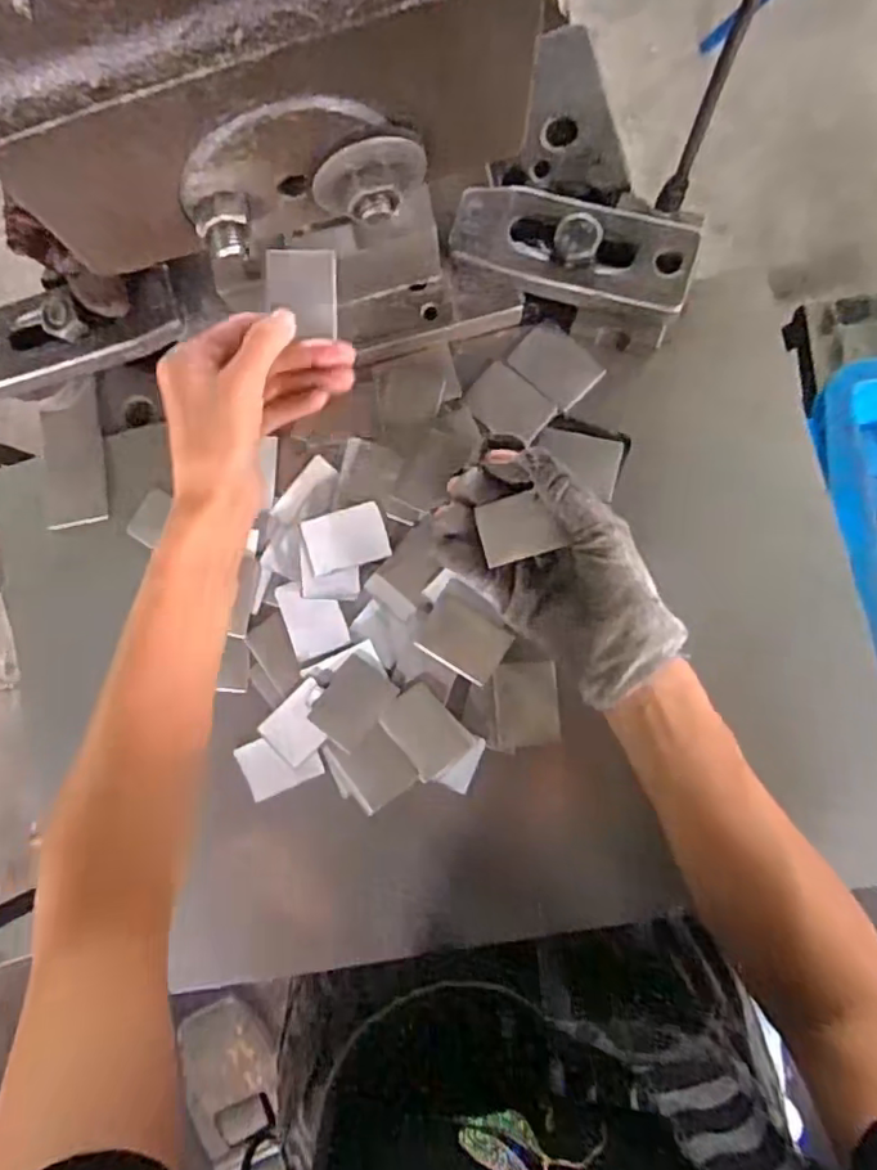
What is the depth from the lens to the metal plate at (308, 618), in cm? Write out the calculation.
Edges: (289, 582), (318, 659)
Real size across the line of sight ~ 4.9 cm
Size in pixels = sqrt((318 - 289)**2 + (659 - 582)**2) = 82 px
Focal length ~ 750 px
Distance from the camera = focal length * real size / size in pixels = 750 * 4.9 / 82 = 44.8 cm
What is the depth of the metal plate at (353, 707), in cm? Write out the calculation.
Edges: (381, 664), (325, 735)
Real size across the line of sight ~ 5.3 cm
Size in pixels = sqrt((381 - 325)**2 + (735 - 664)**2) = 90 px
Distance from the camera = focal length * real size / size in pixels = 750 * 5.3 / 90 = 44.2 cm
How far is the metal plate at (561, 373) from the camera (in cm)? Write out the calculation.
Edges: (524, 334), (588, 393)
Real size across the line of sight ~ 5.2 cm
Size in pixels = sqrt((588 - 524)**2 + (393 - 334)**2) = 87 px
Distance from the camera = focal length * real size / size in pixels = 750 * 5.2 / 87 = 44.8 cm
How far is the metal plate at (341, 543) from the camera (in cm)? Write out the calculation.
Edges: (304, 549), (385, 527)
Real size across the line of sight ~ 5.0 cm
Size in pixels = sqrt((385 - 304)**2 + (549 - 527)**2) = 84 px
Distance from the camera = focal length * real size / size in pixels = 750 * 5.0 / 84 = 44.6 cm
